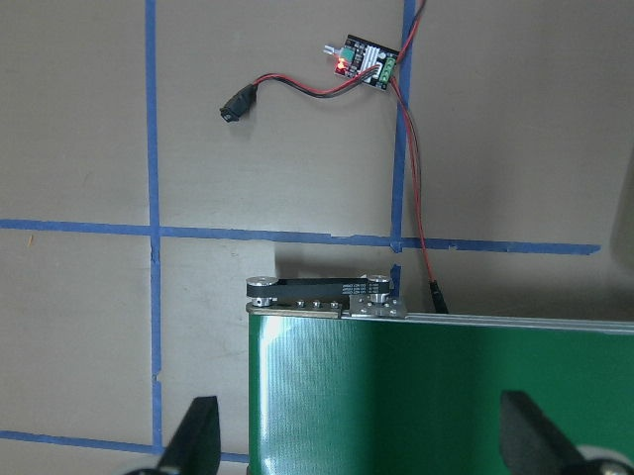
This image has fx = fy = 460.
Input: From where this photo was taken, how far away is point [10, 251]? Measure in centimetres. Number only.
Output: 47.7
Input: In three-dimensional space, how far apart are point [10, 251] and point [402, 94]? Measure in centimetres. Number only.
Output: 42.8
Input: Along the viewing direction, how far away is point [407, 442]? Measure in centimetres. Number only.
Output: 38.7
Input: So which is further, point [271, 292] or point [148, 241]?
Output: point [148, 241]
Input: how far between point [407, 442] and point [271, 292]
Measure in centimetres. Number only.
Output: 17.1
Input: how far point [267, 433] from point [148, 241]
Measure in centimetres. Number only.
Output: 21.9
